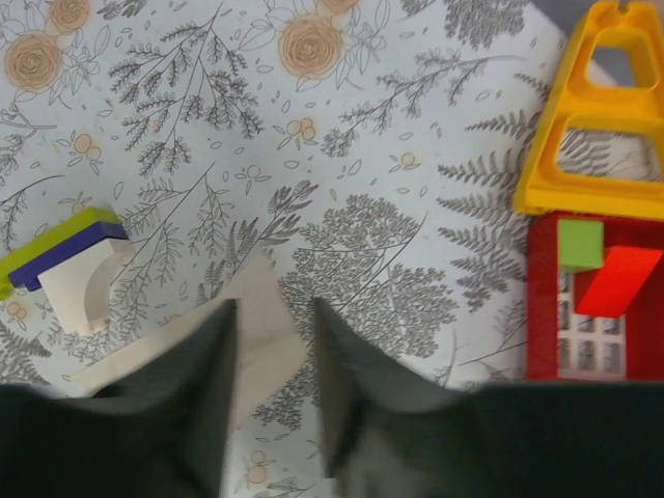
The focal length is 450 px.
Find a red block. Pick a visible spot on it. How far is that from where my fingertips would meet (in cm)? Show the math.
Where the fingertips would meet: at (274, 309), depth: about 14.9 cm
Red block: at (607, 285), depth: about 24.1 cm
Forward = object depth - fingertip depth = 24.1 - 14.9 = 9.2 cm
Right of the fingertips: about 18.0 cm
Down from the fingertips: about -0.1 cm
Distance = sqrt(forward^2 + right^2 + down^2) = sqrt(9.2^2 + 18.0^2 + (-0.1)^2) = 20.2 cm
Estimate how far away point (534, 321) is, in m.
0.25
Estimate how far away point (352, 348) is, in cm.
10.3
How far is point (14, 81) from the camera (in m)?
0.29
